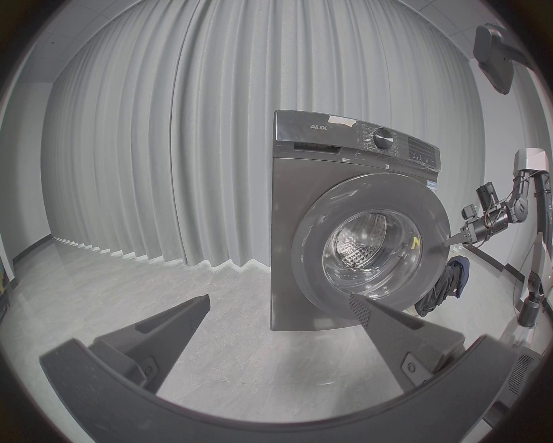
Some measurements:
**Question:** Nearer to camera: the pleated curtain at (145, 145), or the spot at pixel (402, 193)? Answer in a sentence.
**Answer:** Between the pleated curtain at (145, 145) and the spot at pixel (402, 193), the lens is nearest to the spot at pixel (402, 193).

**Question:** How far does the spot at pixel (358, 290) lie from the point of view of this shot? Answer in a sentence.
**Answer:** The camera sees the spot at pixel (358, 290) at a depth of 49.1 cm.

**Question:** How far off is the spot at pixel (195, 348) from whoever took this picture? Answer in a sentence.
**Answer:** In camera coordinates, the spot at pixel (195, 348) has a depth of 48.1 cm.

